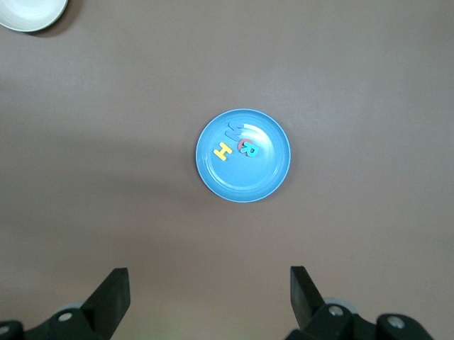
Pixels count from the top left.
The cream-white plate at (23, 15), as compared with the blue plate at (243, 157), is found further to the left in the image.
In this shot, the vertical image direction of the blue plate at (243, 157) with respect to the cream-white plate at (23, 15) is down.
